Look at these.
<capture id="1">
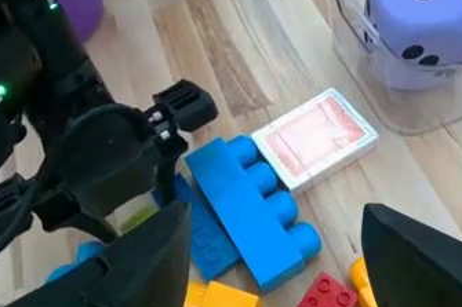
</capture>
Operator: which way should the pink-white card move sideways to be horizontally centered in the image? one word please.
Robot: left
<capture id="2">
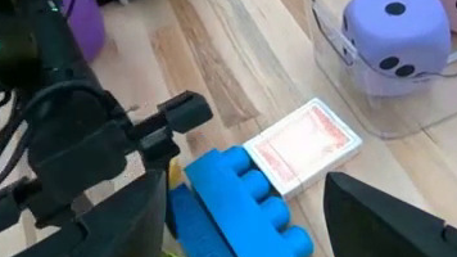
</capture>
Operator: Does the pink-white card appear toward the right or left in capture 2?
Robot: right
